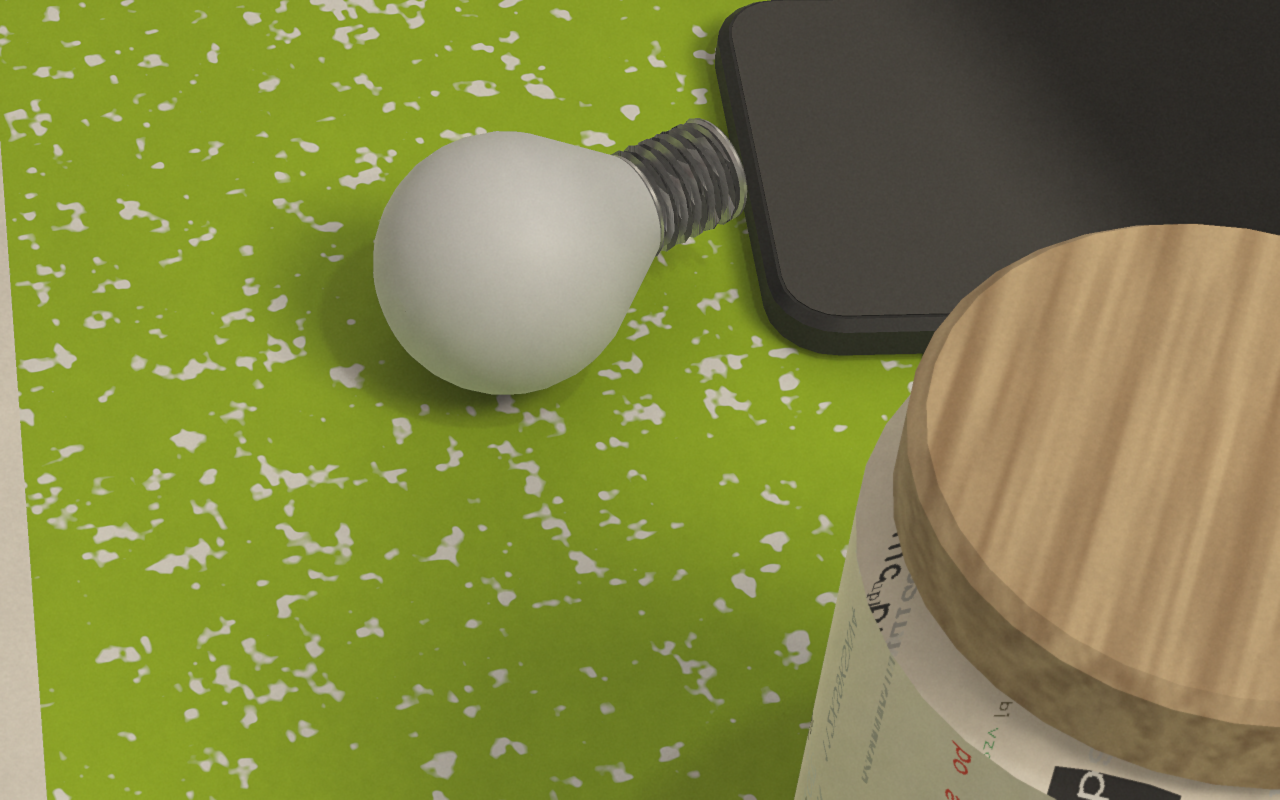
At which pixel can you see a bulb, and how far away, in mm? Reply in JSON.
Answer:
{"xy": [539, 247], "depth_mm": 610}

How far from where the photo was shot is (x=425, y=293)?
61.3 cm

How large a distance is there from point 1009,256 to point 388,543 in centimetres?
11.1

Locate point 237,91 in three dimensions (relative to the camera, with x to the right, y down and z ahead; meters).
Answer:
(-0.064, -0.049, 0.675)

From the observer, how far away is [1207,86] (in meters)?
0.69

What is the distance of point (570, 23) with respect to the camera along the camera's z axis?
2.278 feet

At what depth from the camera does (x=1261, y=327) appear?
505 millimetres

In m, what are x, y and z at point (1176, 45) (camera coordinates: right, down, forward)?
(0.087, -0.058, 0.693)

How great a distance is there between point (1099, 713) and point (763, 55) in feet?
0.76

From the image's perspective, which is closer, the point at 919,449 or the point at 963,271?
the point at 919,449

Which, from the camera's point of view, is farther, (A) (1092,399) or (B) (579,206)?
(B) (579,206)

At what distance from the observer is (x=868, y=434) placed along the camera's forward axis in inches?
25.17

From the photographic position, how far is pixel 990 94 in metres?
0.68

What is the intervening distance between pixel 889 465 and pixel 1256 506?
0.05 m

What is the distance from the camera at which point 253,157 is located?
0.67 m

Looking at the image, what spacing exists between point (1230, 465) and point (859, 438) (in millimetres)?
153

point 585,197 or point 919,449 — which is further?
point 585,197

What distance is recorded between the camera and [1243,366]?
50.0 centimetres
